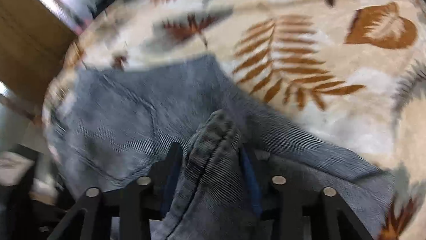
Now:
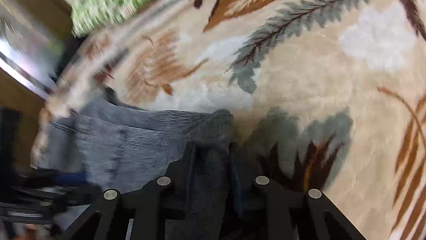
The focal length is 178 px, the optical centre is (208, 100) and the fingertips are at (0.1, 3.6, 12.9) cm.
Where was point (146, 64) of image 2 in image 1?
[273, 46]
